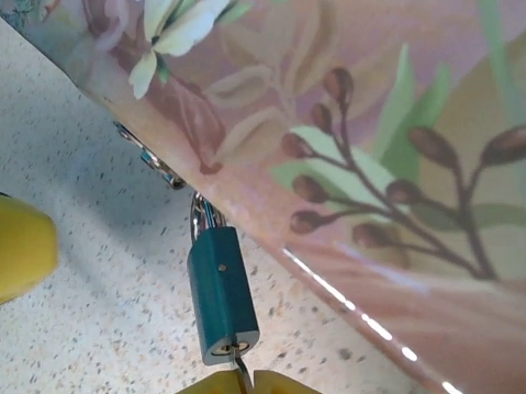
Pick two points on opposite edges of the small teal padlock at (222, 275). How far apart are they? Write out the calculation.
Real span ≈ 1.3 cm
Edge pixels: (190, 281), (245, 272)
Span in the image = √((245 - 190)² + (281 - 272)²) = 56 px
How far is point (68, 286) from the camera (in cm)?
24.4
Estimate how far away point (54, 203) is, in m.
0.28
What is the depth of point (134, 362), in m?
0.19
